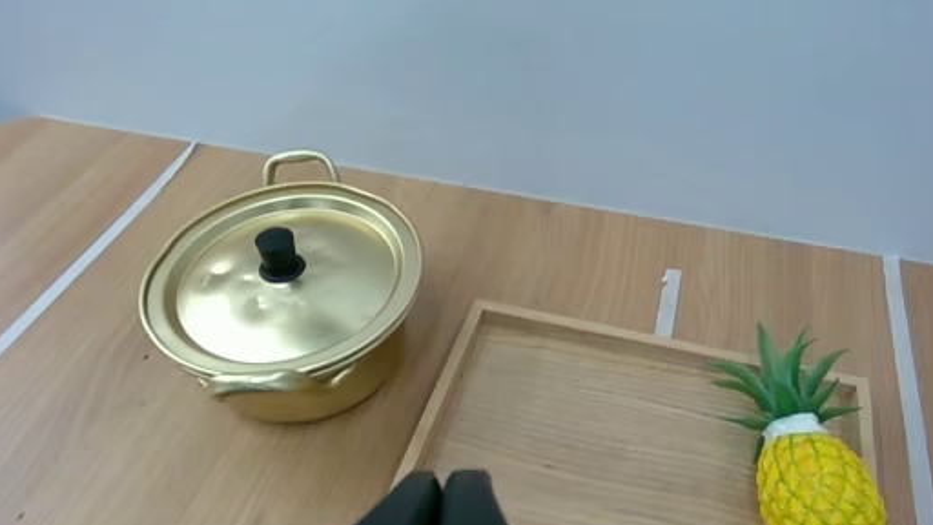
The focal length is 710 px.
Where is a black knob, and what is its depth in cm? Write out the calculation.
Pixel: (279, 267)
Edge pixels: (267, 231), (287, 280)
Size in the image = sqrt((287 - 267)^2 + (280 - 231)^2) = 53 px
Actual size ≈ 3.1 cm
Distance from the camera = focal length * actual size / size in the image = 710 * 3.1 / 53 = 41.5 cm
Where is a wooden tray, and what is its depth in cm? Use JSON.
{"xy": [624, 482], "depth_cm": 40.9}
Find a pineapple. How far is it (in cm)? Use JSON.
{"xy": [822, 509], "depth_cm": 34.0}
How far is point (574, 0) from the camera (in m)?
0.471
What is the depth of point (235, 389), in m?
0.352
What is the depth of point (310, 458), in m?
0.429
